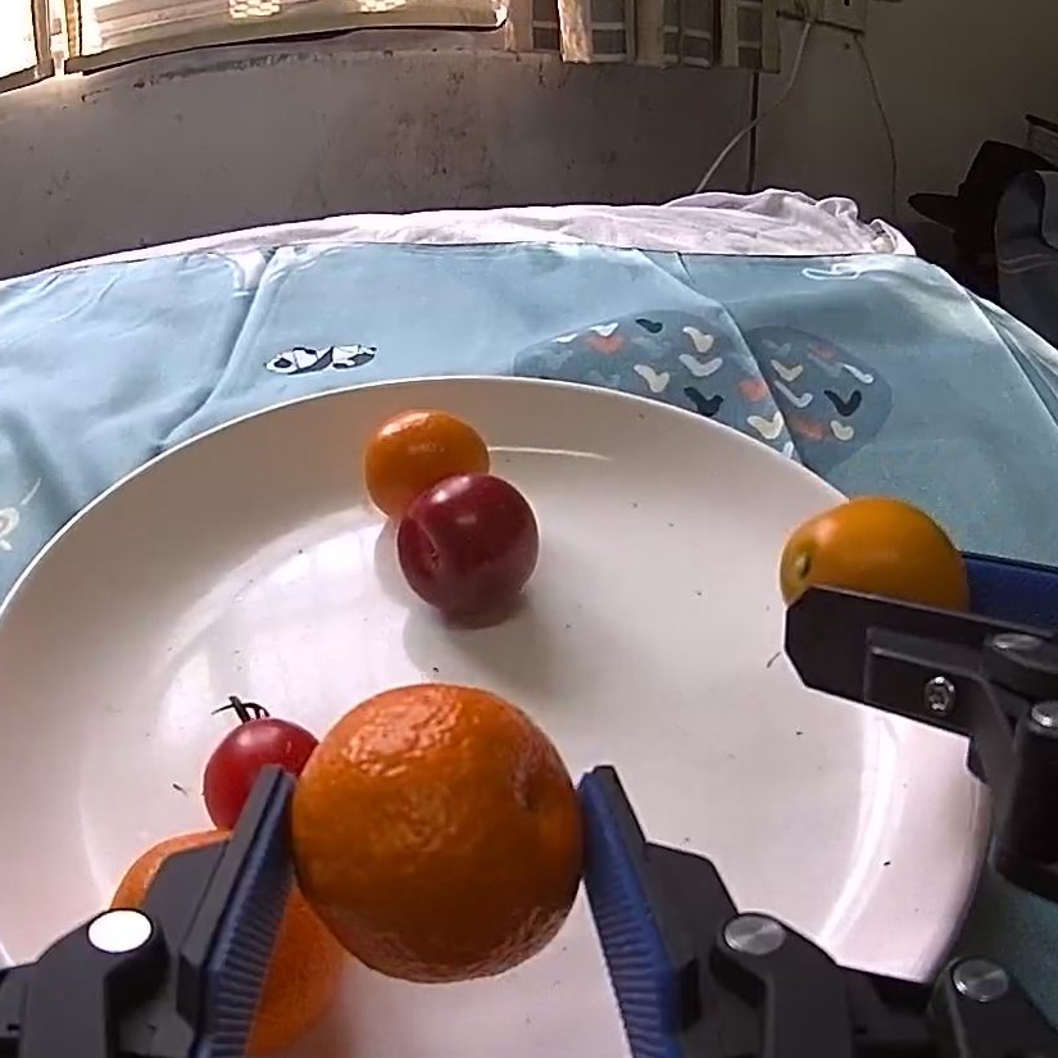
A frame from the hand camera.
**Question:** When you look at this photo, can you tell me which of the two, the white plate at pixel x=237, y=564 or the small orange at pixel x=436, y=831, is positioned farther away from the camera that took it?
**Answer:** white plate

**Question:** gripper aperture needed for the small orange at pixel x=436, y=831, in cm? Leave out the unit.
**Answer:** 4.0

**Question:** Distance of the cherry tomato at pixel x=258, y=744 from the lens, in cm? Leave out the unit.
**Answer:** 16.3

